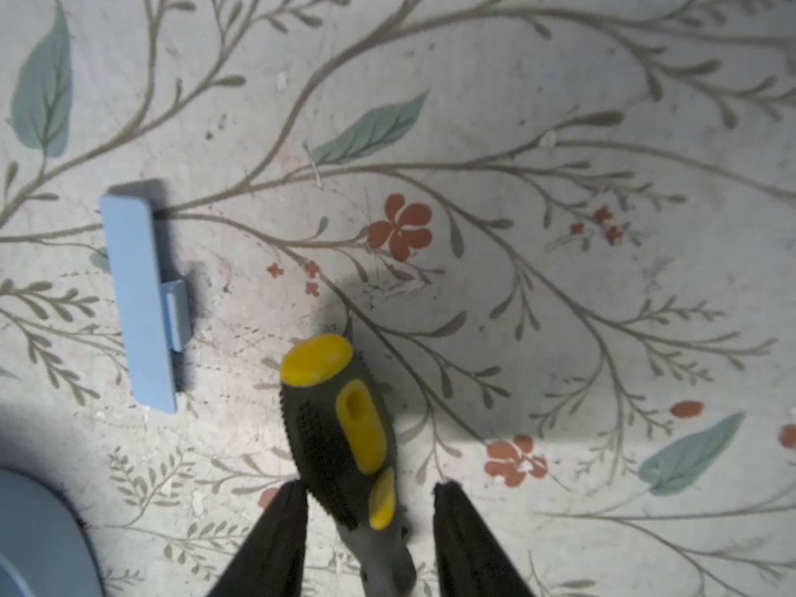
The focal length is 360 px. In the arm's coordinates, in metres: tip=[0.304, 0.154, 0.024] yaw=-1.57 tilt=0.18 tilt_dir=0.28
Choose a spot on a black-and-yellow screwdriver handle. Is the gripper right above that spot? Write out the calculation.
Black-and-yellow screwdriver handle: pixel (338, 424)
Spot straight below the gripper: (376, 500)
Offset right in the image: about -0.010 m
Offset up in the image: about 0.022 m
Image right, in the arm's axes = (cos(yaw), sin(yaw)) = (cos(-1.57), sin(-1.57)) = (0.001, -1.000)
Image up, in the arm's axes = (-sin(yaw), cos(yaw)) = (1.000, 0.001)
Move = offset right * image right + offset up * image up = -0.010 * (0.001, -1.000) + 0.022 * (1.000, 0.001) = (0.022, 0.010) m
Target = tip + move = (0.304, 0.154) + (0.022, 0.010) = (0.326, 0.164) m
Distance to move = sqrt(0.022^2 + 0.010^2) = 0.024 m
Lined up (within 0.02 m)? 0.024 >= 0.02, so no
